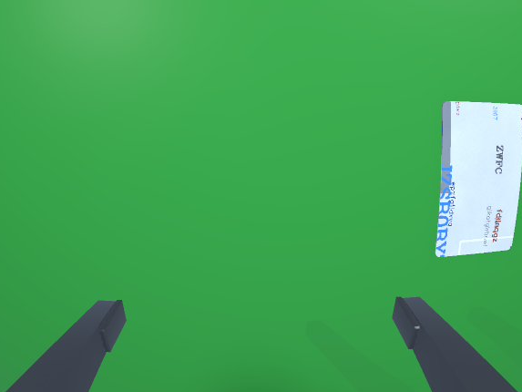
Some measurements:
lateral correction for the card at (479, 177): right
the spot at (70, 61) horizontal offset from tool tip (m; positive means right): -0.101
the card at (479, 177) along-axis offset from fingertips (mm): 84
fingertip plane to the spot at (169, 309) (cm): 9.5
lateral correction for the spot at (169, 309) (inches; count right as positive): -2.1
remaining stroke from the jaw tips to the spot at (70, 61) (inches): 3.9
